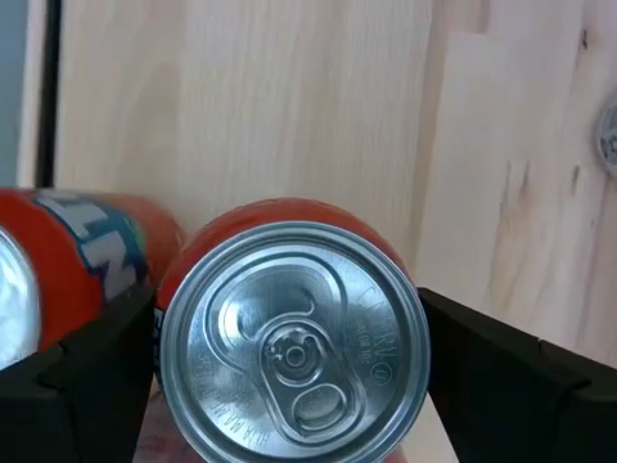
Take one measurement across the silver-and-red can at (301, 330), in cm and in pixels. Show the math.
Actual span ≈ 5.7 cm
Opposite edges: (158, 330), (427, 330)
Span in pixels = 427 - 158 = 269 px
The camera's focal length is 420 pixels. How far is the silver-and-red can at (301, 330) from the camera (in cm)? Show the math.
Distance = focal length × actual span / span in pixels = 420 × 5.7 / 269 = 8.9 cm
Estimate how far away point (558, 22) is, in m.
0.230
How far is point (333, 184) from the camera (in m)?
0.211
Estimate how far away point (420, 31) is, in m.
0.200
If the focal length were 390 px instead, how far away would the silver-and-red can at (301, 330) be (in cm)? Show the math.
Distance = focal length × actual span / span in pixels = 390 × 5.7 / 269 = 8.3 cm
